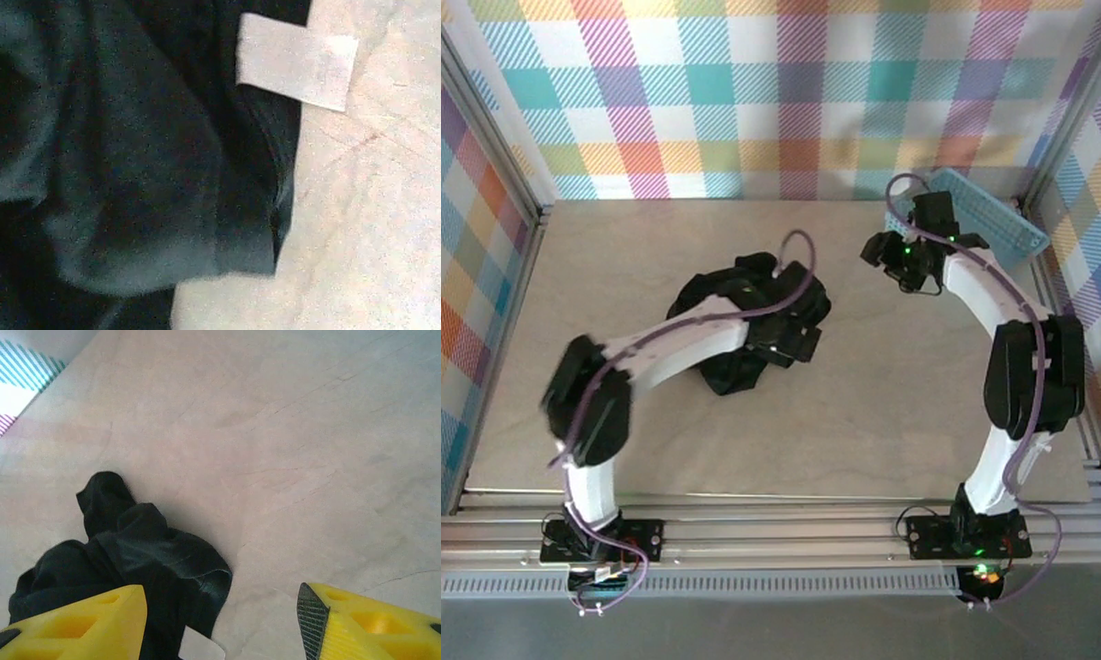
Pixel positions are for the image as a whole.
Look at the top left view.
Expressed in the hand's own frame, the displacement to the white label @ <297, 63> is 0.038 meters right, 0.018 meters up and 0.119 meters forward.
